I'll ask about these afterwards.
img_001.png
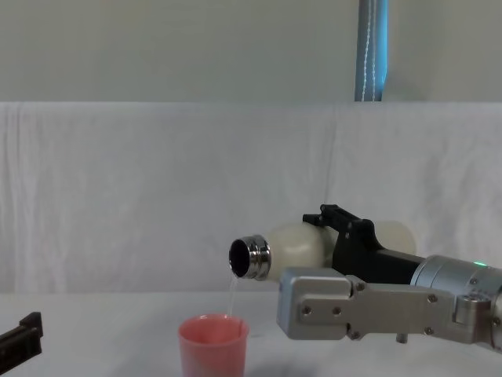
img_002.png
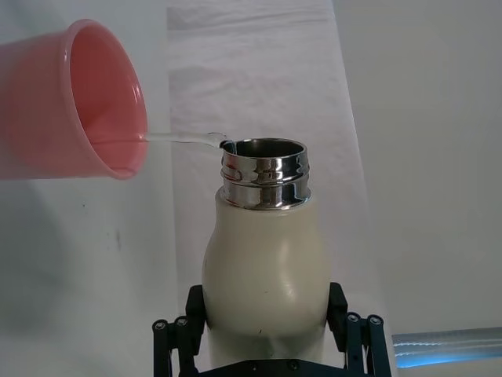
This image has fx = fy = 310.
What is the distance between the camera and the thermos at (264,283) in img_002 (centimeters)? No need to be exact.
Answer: 14 cm
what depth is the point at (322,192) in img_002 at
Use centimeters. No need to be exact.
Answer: 51 cm
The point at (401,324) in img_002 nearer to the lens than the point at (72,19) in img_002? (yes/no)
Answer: no
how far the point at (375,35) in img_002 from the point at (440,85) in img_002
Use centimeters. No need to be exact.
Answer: 22 cm
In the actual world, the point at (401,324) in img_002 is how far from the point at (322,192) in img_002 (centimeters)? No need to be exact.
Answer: 40 cm
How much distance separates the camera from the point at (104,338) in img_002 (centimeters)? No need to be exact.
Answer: 25 cm
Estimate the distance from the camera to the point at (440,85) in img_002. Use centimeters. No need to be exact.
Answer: 80 cm
